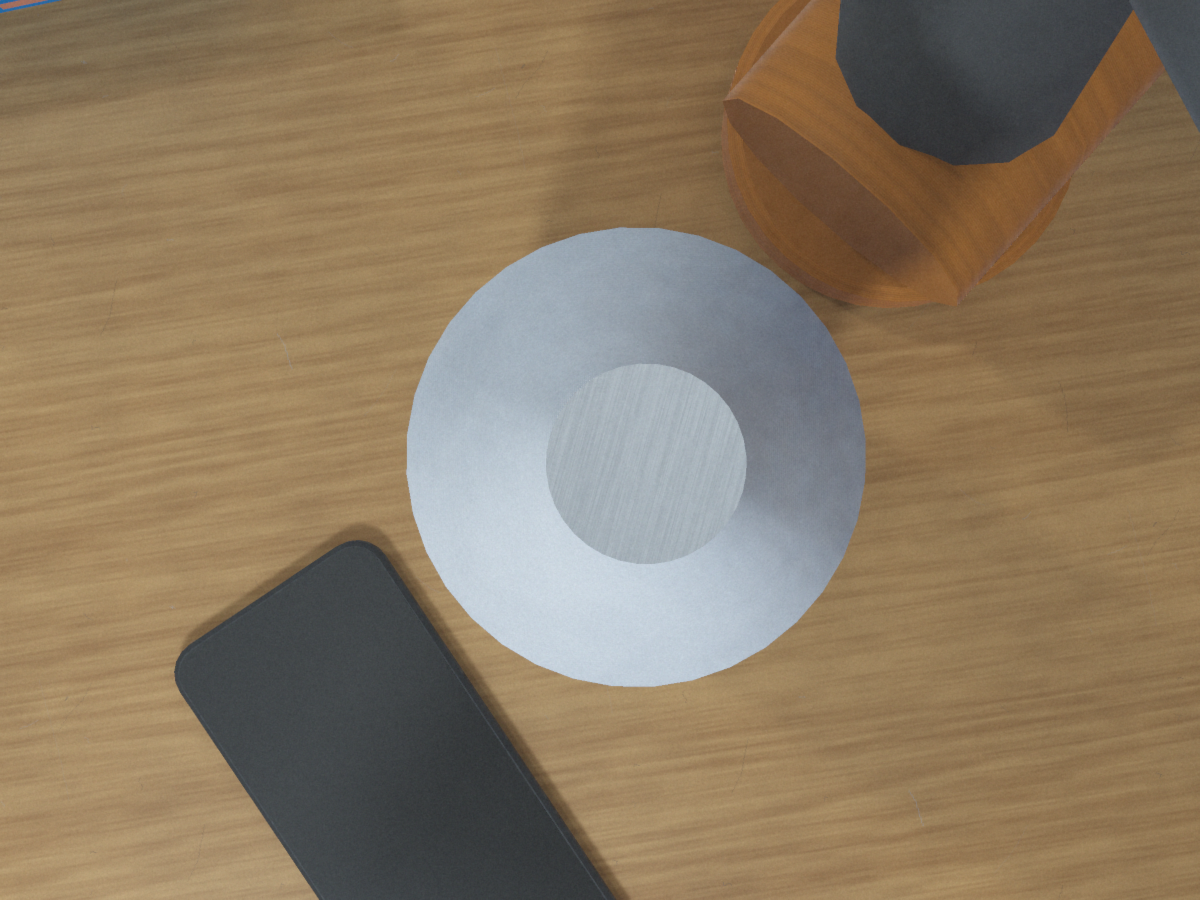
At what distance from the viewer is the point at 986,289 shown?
591 mm

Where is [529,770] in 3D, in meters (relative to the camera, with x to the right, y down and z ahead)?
(-0.022, 0.101, 0.590)

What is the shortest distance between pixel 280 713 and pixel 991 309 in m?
0.256

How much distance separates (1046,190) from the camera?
46.7 cm

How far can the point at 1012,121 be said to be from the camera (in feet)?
1.344

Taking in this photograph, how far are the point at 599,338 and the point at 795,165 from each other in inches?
7.24

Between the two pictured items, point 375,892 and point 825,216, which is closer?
point 825,216

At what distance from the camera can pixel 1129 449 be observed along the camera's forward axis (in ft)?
1.940

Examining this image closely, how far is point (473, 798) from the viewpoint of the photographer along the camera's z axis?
1.916 ft

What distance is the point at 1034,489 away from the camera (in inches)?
23.28

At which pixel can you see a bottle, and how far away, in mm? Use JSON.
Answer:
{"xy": [636, 457], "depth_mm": 280}

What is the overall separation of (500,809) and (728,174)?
0.685 feet

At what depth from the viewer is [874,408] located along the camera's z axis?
0.591 m

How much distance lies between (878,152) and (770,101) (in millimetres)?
31

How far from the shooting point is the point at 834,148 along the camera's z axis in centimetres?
44.6

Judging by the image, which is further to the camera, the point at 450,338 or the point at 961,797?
the point at 961,797

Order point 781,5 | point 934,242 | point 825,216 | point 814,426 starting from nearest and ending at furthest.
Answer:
point 814,426 < point 934,242 < point 825,216 < point 781,5

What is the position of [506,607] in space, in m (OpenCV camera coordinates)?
(-0.017, 0.029, 0.345)
